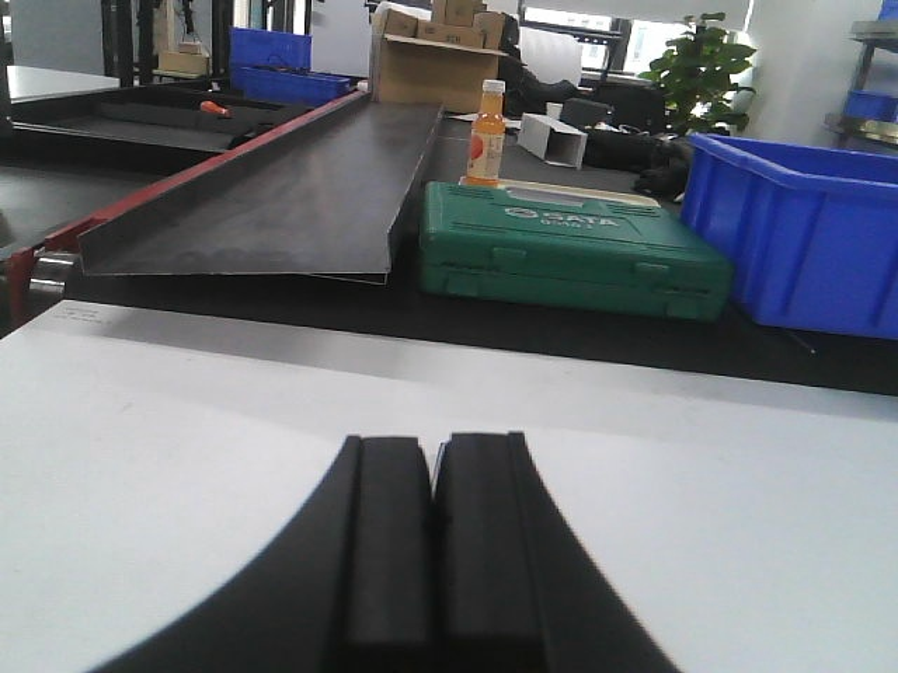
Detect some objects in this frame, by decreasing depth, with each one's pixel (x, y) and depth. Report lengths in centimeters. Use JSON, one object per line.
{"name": "cardboard box", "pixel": [490, 25], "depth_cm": 264.7}
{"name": "cardboard box", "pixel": [425, 30], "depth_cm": 261.2}
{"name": "cardboard box", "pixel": [401, 69], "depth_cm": 260.0}
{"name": "cardboard box", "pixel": [556, 142], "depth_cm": 177.7}
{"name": "orange bottle", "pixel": [488, 128], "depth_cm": 126.8}
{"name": "green tool case", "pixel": [567, 250], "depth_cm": 74.5}
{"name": "blue plastic bin", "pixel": [810, 234], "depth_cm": 74.0}

